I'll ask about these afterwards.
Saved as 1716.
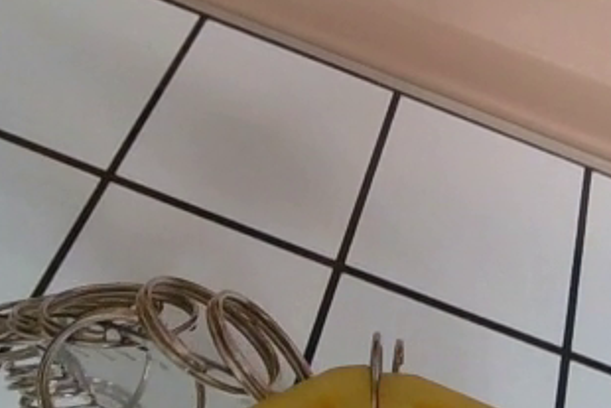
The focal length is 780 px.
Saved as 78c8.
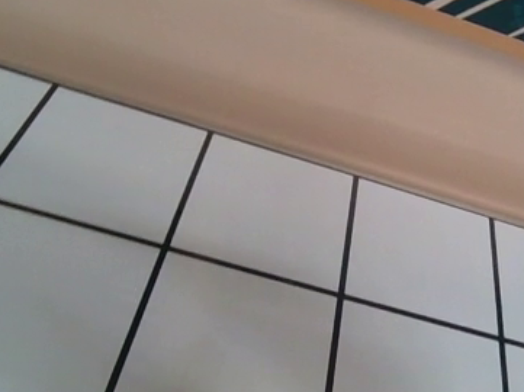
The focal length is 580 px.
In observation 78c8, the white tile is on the right.
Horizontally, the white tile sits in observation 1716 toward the right.
